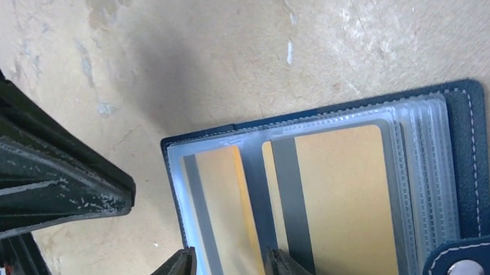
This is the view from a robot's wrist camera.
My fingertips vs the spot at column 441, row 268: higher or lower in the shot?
Higher.
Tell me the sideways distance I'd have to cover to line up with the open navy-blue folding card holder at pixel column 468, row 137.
3.1 in right.
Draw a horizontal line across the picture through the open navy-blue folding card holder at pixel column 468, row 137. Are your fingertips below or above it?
Below.
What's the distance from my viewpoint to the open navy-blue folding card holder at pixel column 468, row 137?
4.2 in.
